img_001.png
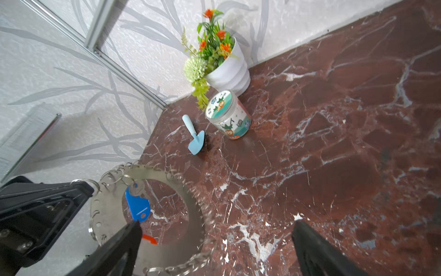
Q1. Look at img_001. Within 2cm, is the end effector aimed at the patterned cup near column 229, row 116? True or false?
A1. false

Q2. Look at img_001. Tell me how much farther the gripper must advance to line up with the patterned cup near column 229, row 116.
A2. ~26.6cm

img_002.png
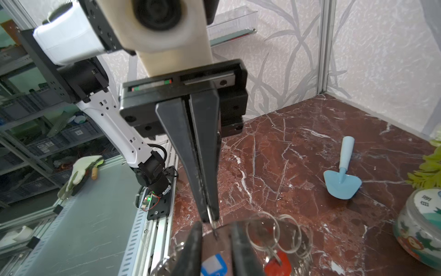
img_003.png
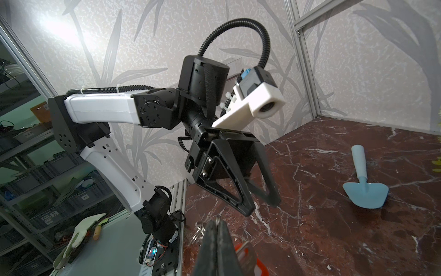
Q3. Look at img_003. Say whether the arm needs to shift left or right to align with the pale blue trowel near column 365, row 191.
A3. right

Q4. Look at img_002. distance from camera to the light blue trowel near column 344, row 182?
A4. ~38.2cm

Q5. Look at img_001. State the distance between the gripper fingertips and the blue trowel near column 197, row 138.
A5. ~41.5cm

